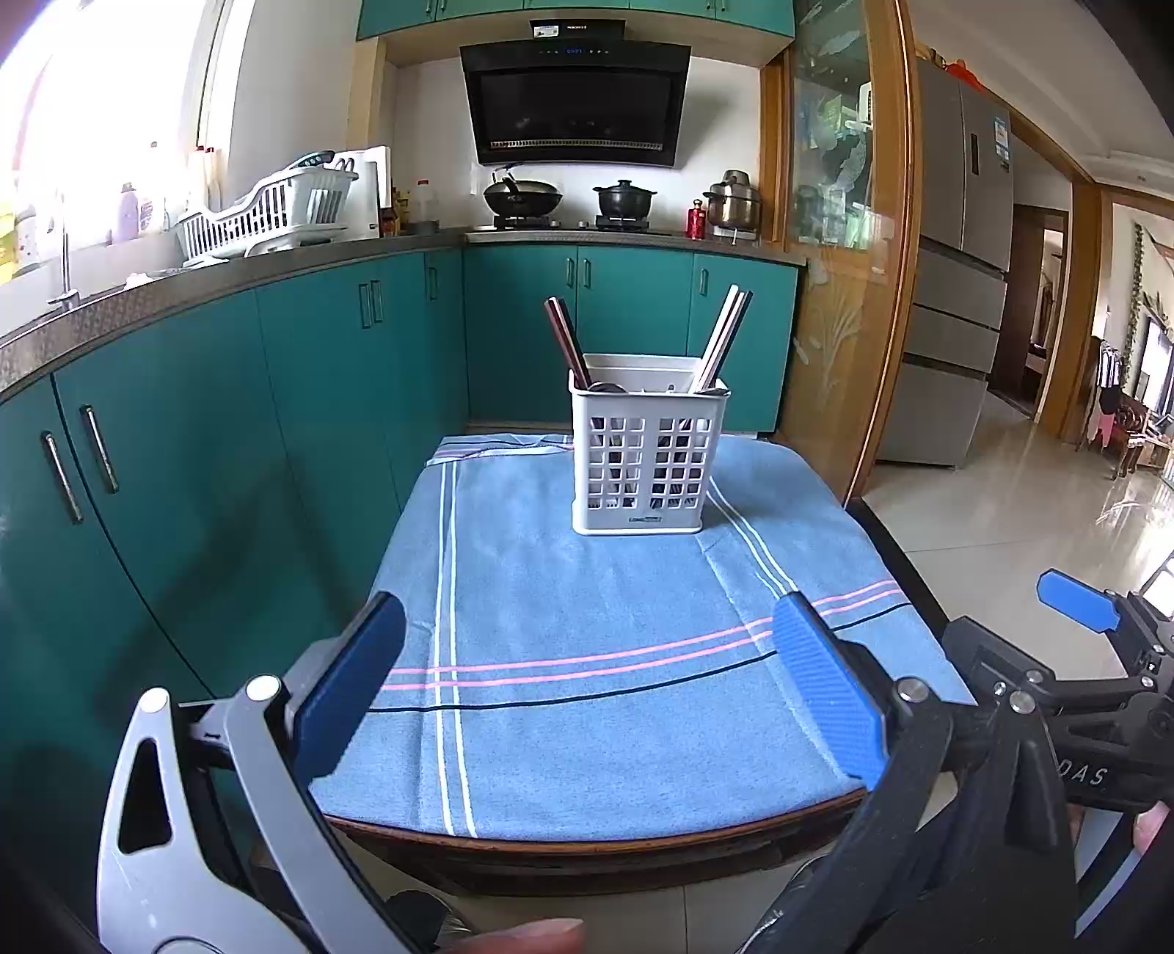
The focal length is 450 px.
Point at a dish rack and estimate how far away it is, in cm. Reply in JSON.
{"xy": [646, 445], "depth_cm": 41.1}
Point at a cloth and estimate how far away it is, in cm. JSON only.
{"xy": [577, 687], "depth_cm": 30.0}
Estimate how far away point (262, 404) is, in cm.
55.4
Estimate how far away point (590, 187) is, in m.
1.772
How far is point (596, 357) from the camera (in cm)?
44.5
